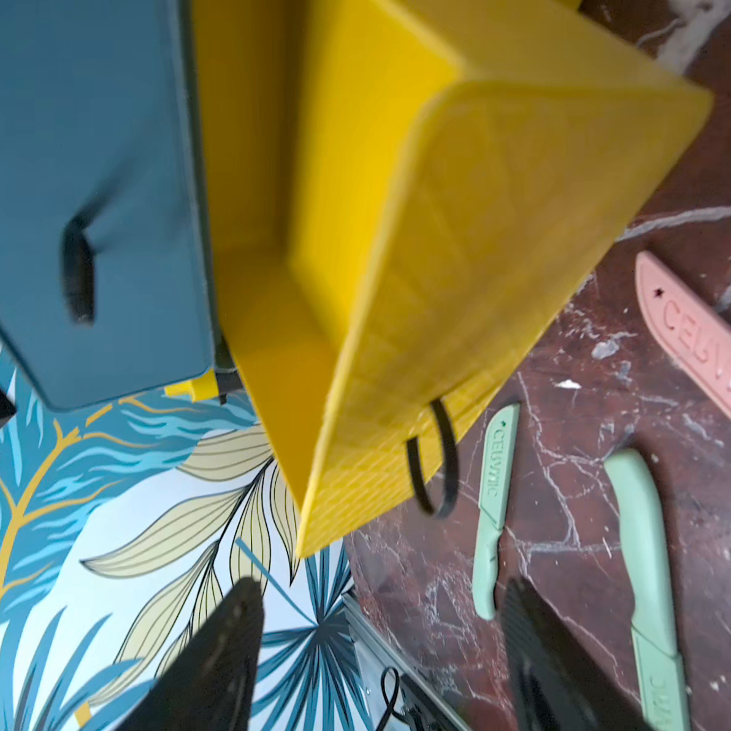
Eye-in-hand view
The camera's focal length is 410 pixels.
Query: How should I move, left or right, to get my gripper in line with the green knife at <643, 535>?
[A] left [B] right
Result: B
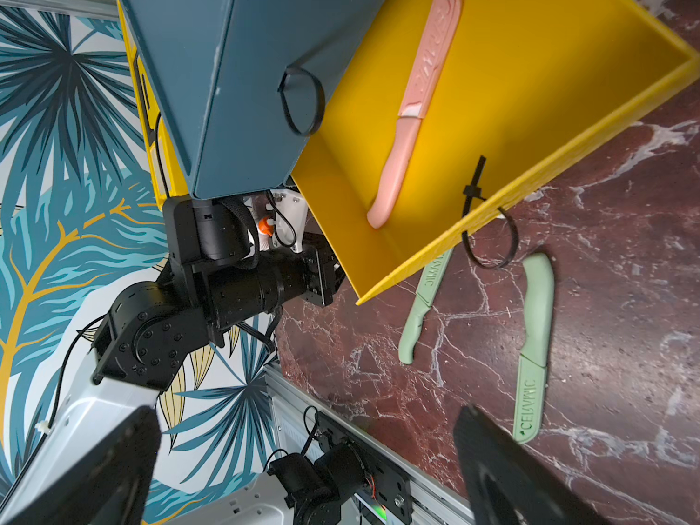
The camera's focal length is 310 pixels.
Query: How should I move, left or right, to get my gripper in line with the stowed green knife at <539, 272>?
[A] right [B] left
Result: A
